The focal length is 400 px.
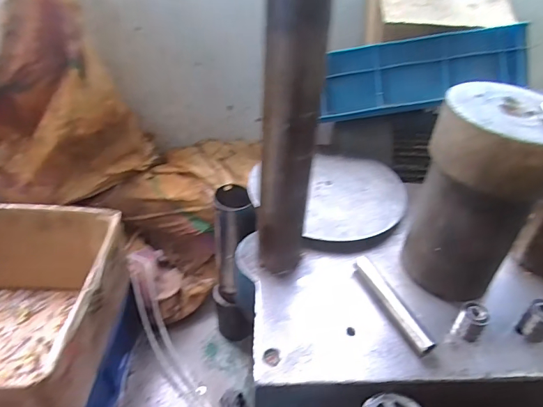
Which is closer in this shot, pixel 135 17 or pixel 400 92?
pixel 400 92

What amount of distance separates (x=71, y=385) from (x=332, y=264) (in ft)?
1.170

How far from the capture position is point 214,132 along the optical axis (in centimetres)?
113.7

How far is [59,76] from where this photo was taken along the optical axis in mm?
859

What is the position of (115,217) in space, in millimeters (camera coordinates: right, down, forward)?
(-242, 21, 650)

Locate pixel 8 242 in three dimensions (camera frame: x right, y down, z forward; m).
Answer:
(-0.421, 0.063, 0.687)

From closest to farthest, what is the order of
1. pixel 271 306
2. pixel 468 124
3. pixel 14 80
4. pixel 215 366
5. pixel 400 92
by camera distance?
pixel 468 124, pixel 271 306, pixel 400 92, pixel 14 80, pixel 215 366

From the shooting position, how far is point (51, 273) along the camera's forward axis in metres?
0.705

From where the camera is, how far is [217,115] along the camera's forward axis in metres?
1.120

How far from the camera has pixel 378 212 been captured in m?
0.634

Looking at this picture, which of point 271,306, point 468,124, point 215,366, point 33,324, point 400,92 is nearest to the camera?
point 468,124

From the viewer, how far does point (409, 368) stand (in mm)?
448

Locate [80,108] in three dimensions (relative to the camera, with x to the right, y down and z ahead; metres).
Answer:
(-0.392, -0.197, 0.867)

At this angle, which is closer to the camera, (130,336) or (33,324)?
(33,324)

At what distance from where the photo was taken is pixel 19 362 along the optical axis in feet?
1.968

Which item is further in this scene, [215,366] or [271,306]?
[215,366]

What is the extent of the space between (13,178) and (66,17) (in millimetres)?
383

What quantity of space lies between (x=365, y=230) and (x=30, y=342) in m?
0.525

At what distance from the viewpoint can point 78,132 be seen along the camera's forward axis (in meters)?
0.870

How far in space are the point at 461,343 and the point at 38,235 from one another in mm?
650

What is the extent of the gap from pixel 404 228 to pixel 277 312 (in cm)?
24.7

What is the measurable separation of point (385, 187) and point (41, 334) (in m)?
0.591

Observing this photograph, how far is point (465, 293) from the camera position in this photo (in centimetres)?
52.6
